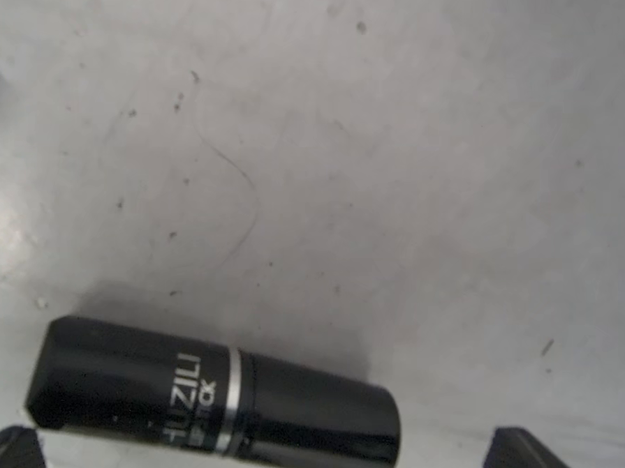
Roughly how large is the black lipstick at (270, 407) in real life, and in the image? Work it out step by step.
Physical span ≈ 7.5 cm
Endpoints: (36, 368), (399, 430)
Span in pixels = √((399 − 36)² + (430 − 368)²) = 368 px
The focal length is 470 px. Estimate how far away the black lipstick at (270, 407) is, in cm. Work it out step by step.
Depth = focal length × physical span ÷ span in pixels = 470 × 7.5 ÷ 368 = 9.6 cm
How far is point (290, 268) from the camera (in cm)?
10.5
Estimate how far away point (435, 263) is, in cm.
10.9
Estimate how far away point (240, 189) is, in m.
0.098
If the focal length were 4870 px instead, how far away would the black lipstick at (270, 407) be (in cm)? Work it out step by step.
Depth = focal length × physical span ÷ span in pixels = 4870 × 7.5 ÷ 368 = 99.3 cm
